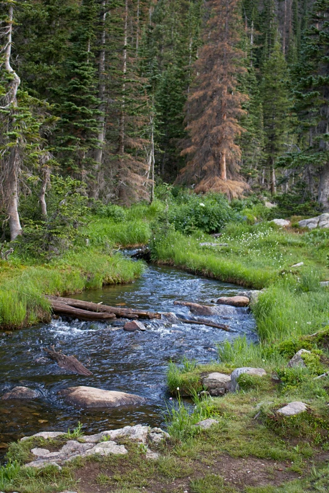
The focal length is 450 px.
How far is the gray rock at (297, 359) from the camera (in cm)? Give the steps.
Edge pixels: (287, 366), (310, 351)
Real size ≈ 40.0 cm
Size in pixels = √((310 - 287)² + (366 - 351)²) = 27 px
Distance = focal length × real size / size in pixels = 450 × 40.0 / 27 = 666.7 cm
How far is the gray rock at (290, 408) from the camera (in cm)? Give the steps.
Edge pixels: (277, 413), (306, 404)
Real size ≈ 33.5 cm
Size in pixels = √((306 - 277)² + (413 - 404)²) = 30 px
Distance = focal length × real size / size in pixels = 450 × 33.5 / 30 = 502.5 cm
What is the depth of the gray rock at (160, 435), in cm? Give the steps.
Edge pixels: (148, 436), (170, 436)
Real size ≈ 24.4 cm
Size in pixels = 170 - 148 = 22 px
Distance = focal length × real size / size in pixels = 450 × 24.4 / 22 = 499.1 cm
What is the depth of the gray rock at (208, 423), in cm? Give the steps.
Edge pixels: (197, 427), (217, 420)
Real size ≈ 23.7 cm
Size in pixels = √((217 - 197)² + (427 - 420)²) = 21 px
Distance = focal length × real size / size in pixels = 450 × 23.7 / 21 = 507.9 cm
